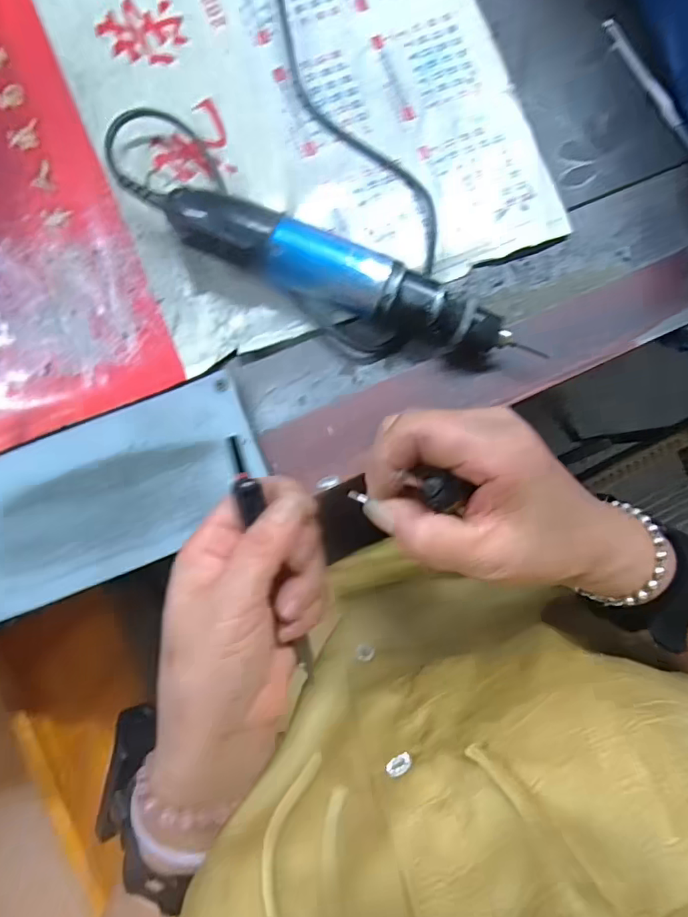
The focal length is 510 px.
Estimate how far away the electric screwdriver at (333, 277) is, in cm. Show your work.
Edge pixels: (163, 201), (547, 356)
Actual size across the view ≈ 25.5 cm
Apparent size = √((547 - 163)² + (356 - 201)²) = 414 px
Distance = focal length × actual size / apparent size = 510 × 25.5 / 414 = 31.4 cm
